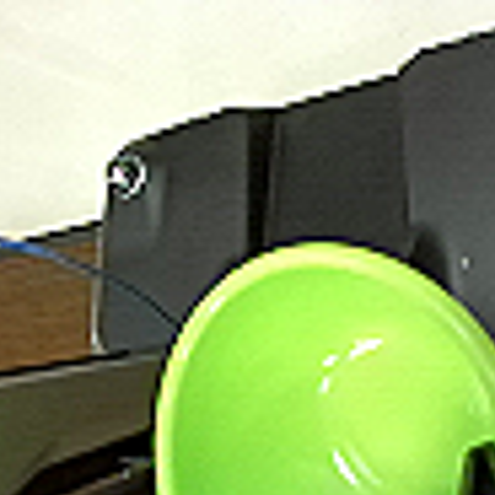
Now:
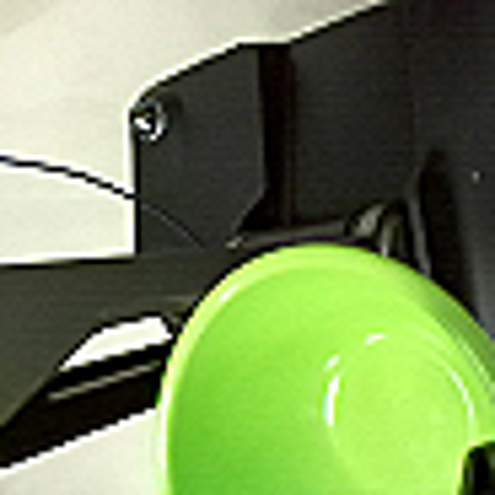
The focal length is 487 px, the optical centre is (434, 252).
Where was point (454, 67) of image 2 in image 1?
[450, 150]
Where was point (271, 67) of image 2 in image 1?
[262, 131]
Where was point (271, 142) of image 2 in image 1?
[255, 208]
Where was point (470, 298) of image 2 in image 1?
hidden
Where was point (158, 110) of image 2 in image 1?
[137, 165]
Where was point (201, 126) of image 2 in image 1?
[183, 186]
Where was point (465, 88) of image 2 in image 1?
[460, 173]
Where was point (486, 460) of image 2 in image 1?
on the gripper
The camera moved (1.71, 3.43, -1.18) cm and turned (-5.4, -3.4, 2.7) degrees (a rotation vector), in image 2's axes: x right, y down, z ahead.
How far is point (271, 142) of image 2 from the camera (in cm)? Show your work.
Same point in image 1: (255, 208)
Lens distortion: small
With the camera's turn undone = (255, 208) rotated by (5.4, 3.4, -2.7) degrees = (282, 170)
Shift in y = 170 - 142 = 28 px
Pixels from centre = 170 - 252 = -82 px
Depth = (focal length × move down - pixels from centre × move ahead) / shift = (487 × 3.43 - (-82) × (-1.18)) / 28 = (1670.41 - 96.76) / 28 = 1573.65 / 28 = 56.2 cm
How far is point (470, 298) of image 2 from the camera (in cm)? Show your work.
Same point in image 1: hidden, so can't triangulate
Depth ≈ 42.3 cm
